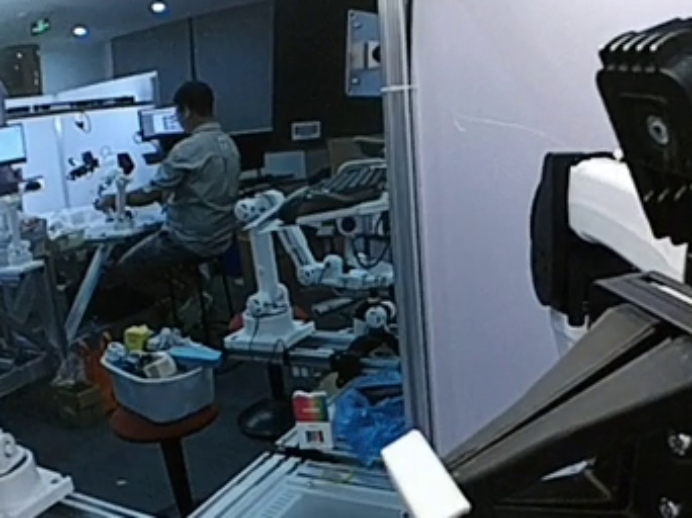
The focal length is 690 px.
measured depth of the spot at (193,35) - 443.2cm
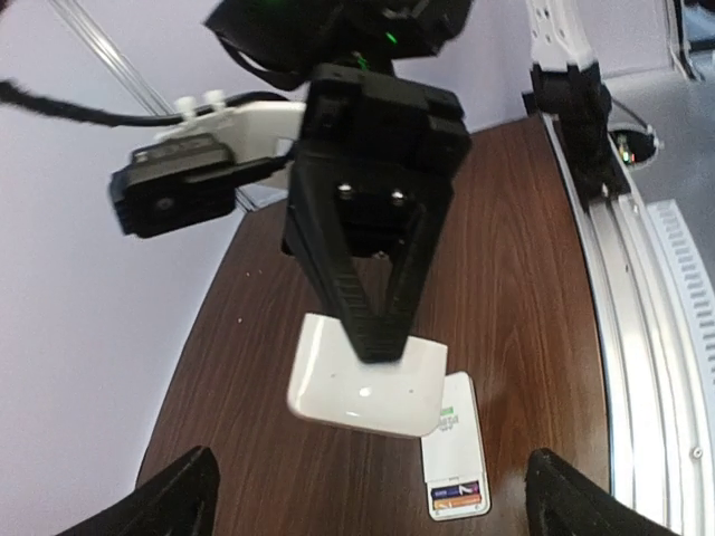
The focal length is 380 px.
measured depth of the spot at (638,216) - 35.5cm
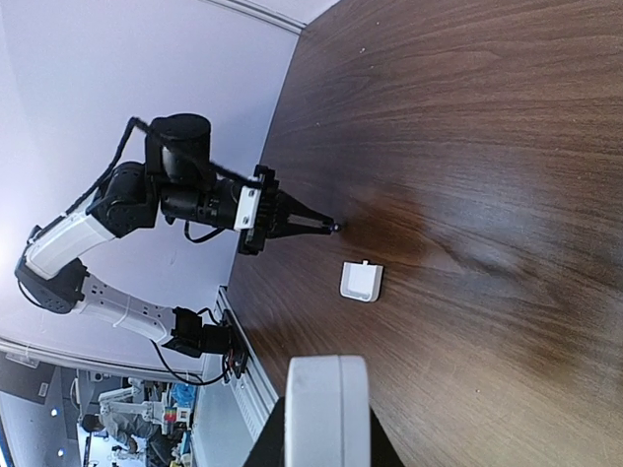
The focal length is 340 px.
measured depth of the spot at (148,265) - 77.6cm
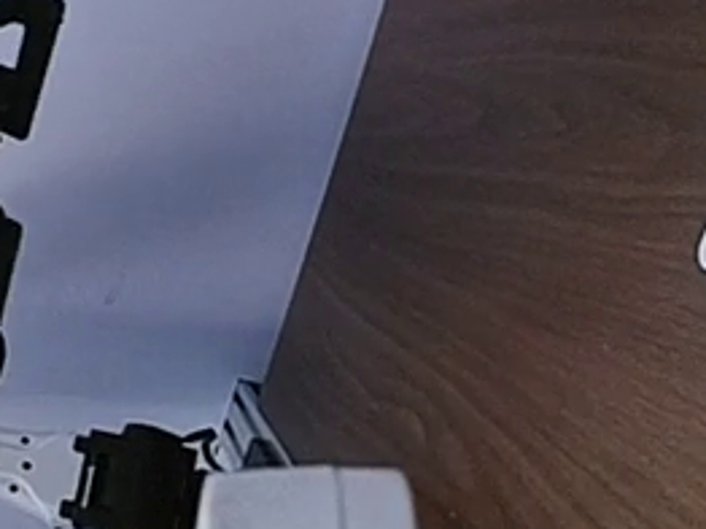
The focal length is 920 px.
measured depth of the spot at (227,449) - 82.8cm
